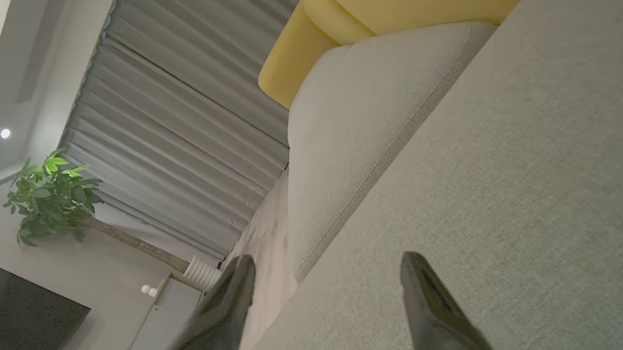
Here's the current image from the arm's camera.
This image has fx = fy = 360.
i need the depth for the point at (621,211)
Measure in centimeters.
About 15.7 centimeters.
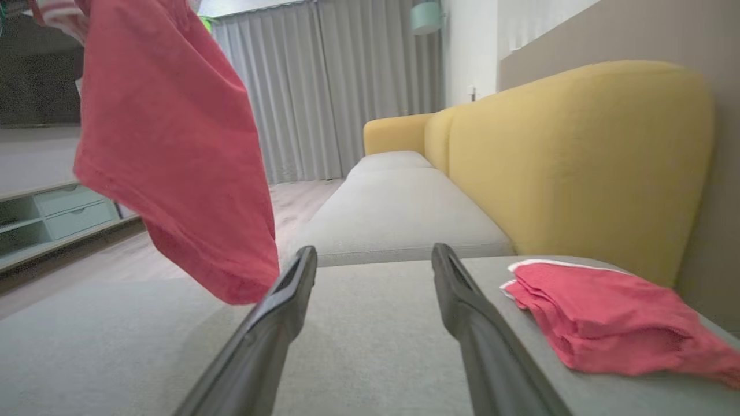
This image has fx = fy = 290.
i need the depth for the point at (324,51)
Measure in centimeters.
About 337.2 centimeters.
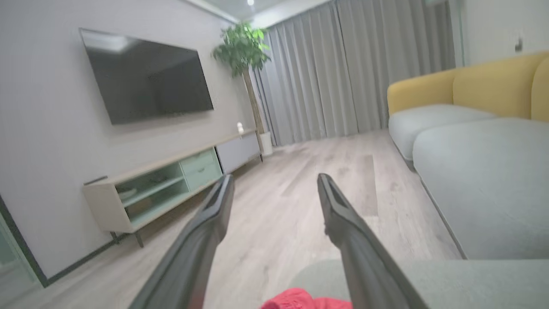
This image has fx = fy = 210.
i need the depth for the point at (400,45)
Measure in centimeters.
About 292.6 centimeters.
